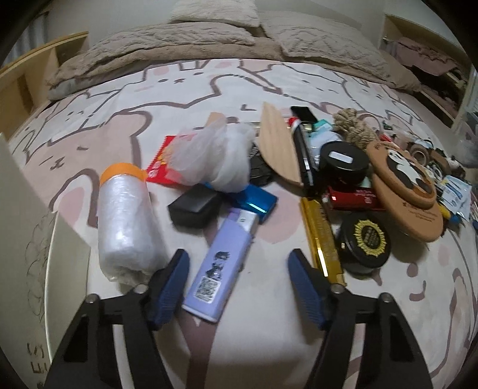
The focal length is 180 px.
If the purple lighter drifted to the right in the image and the white plastic-wrapped roll didn't move, would the two get closer horizontally?
No.
To slide the white plastic-wrapped roll toward the centre of the photo, which side of it should I push, right or left?
Left.
